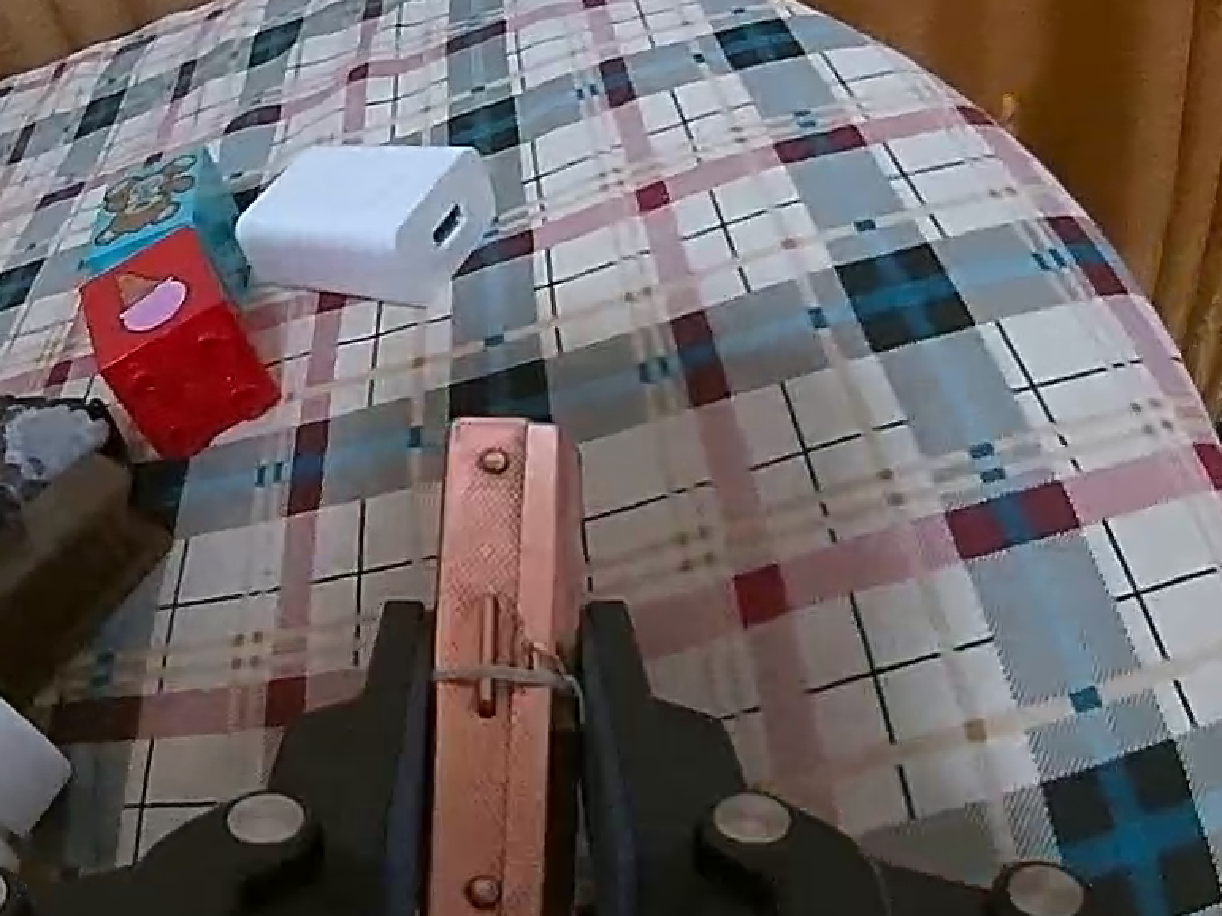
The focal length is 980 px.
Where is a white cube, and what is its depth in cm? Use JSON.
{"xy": [346, 221], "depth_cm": 22.1}
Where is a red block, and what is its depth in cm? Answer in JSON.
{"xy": [179, 363], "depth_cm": 19.9}
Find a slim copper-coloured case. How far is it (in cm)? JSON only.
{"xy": [504, 721], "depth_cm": 10.1}
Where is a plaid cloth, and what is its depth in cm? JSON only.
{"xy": [910, 485], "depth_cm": 14.6}
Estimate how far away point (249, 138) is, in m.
0.31
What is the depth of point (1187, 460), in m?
0.13
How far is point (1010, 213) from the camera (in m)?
0.18
